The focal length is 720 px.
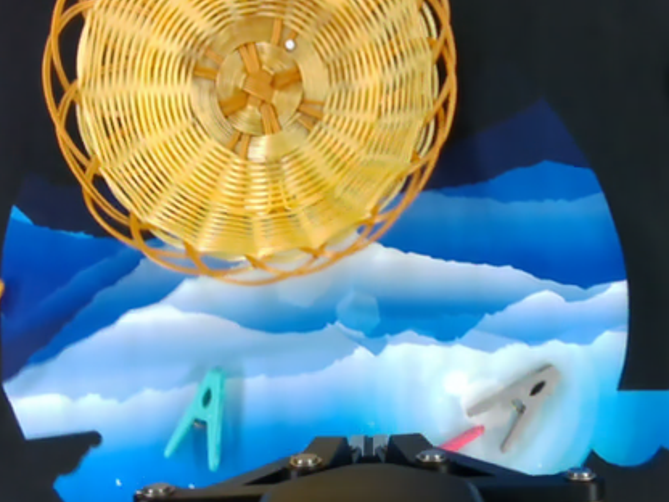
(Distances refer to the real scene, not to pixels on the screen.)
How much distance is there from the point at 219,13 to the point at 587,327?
275 mm

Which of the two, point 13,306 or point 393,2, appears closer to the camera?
point 393,2

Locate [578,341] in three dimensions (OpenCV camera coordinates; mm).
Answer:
(140, 52, 409)

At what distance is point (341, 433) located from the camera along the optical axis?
42.0cm

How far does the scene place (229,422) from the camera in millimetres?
425

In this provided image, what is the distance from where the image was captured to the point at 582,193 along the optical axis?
410mm

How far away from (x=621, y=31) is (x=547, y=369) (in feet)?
0.64

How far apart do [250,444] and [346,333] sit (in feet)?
0.28

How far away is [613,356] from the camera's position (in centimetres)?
40.7

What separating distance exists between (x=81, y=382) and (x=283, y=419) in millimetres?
120

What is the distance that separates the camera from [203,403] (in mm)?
417

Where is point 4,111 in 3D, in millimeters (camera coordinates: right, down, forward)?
(-192, -81, 438)

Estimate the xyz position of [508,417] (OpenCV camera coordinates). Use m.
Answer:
(0.100, 0.095, 0.410)

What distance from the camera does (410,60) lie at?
39.5cm

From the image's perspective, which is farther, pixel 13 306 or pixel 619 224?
pixel 13 306

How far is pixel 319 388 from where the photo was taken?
421 mm

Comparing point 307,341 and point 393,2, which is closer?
point 393,2

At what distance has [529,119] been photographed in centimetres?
41.3

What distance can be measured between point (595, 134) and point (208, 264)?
0.23m

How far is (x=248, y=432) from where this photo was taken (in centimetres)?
42.4

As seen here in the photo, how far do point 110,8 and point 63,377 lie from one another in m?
0.21
